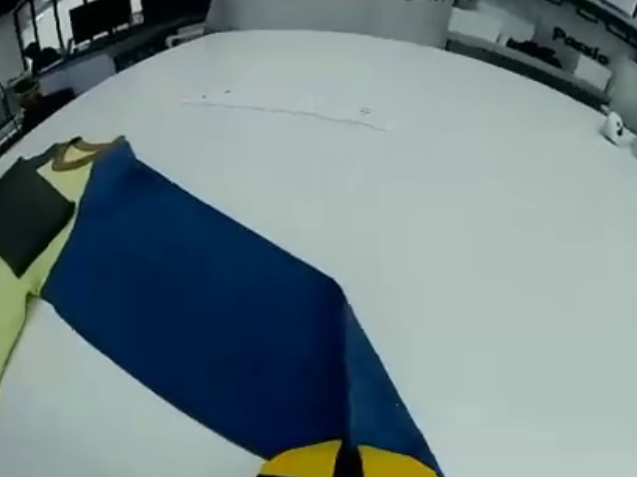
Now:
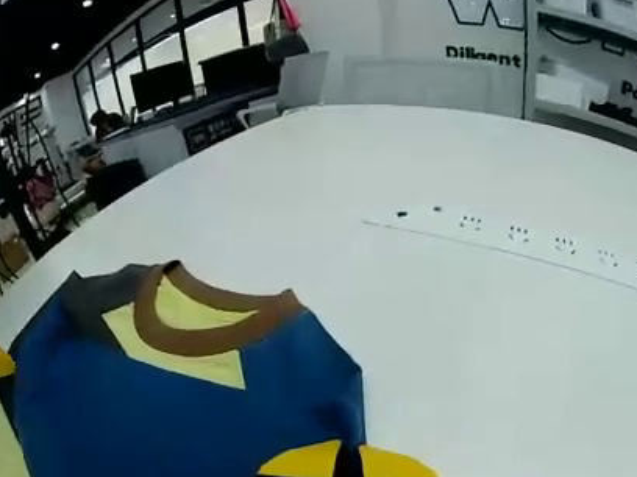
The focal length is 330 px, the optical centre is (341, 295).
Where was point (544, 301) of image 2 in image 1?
[252, 125]
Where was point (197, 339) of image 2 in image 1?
[79, 162]
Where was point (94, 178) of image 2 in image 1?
[29, 111]
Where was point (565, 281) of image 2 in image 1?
[279, 117]
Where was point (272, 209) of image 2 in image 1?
[139, 104]
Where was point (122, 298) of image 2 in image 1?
[48, 159]
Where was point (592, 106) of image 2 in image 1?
[510, 43]
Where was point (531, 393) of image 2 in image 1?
[208, 158]
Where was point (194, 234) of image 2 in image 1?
[93, 124]
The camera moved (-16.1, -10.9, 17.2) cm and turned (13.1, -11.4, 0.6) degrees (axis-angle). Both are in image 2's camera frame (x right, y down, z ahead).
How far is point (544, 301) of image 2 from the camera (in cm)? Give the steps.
Match in image 1: (252, 125)
Lens distortion: too large to triangulate
Depth: about 18.4 cm
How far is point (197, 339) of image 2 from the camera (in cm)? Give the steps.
Match in image 1: (79, 162)
Lens distortion: too large to triangulate
Depth: about 18.5 cm
